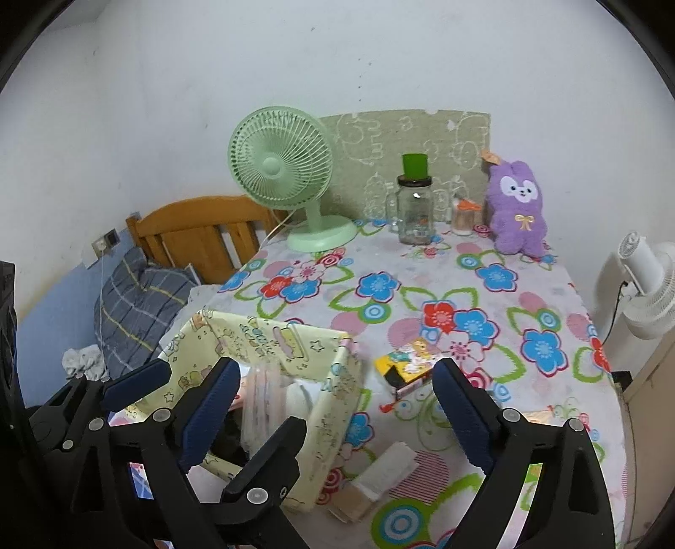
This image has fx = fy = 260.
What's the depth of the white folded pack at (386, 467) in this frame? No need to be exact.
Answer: 0.19 meters
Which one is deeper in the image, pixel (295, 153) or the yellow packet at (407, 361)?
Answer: pixel (295, 153)
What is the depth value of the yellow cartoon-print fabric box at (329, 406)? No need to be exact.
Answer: 0.18 meters
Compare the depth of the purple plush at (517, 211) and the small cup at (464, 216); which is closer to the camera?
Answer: the purple plush
